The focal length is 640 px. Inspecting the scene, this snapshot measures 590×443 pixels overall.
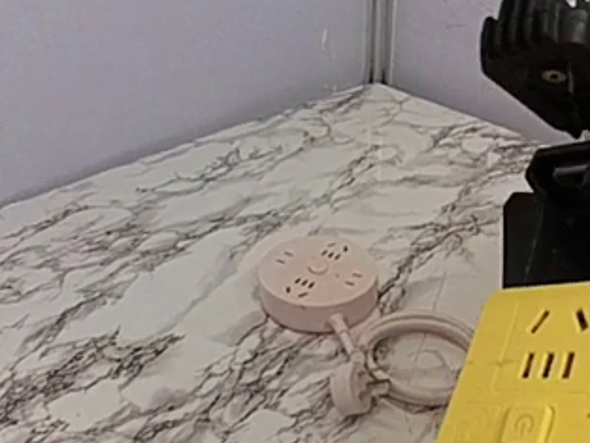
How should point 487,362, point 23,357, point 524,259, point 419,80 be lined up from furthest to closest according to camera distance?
point 419,80 > point 23,357 > point 524,259 > point 487,362

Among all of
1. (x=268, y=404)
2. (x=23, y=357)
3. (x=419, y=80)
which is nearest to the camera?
(x=268, y=404)

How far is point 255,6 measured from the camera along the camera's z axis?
83.7 centimetres

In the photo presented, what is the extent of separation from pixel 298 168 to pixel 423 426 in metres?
0.402

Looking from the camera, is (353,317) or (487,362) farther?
(353,317)

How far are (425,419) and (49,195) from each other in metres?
0.504

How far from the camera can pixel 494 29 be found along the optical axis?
0.167 meters

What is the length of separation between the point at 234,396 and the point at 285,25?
1.951 ft

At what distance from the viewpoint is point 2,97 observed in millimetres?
657

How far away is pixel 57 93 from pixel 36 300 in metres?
0.266

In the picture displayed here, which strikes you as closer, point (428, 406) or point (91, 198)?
point (428, 406)

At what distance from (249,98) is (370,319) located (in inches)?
18.37

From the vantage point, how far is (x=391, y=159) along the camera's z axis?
0.773m

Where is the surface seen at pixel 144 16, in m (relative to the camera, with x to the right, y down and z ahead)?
(-0.190, -0.243, 0.737)

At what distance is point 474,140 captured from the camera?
0.815 metres

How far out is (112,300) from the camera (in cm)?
55.2

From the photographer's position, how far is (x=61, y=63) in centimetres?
68.9

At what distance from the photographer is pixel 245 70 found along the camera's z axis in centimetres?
86.8

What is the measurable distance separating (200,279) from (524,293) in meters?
0.423

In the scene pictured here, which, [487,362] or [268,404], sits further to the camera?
[268,404]

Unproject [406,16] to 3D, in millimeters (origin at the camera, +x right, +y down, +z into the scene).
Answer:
(172, -326, 965)

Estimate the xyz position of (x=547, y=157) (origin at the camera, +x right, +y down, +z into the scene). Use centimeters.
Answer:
(9.8, -2.4, 23.3)

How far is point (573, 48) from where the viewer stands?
15.1 centimetres
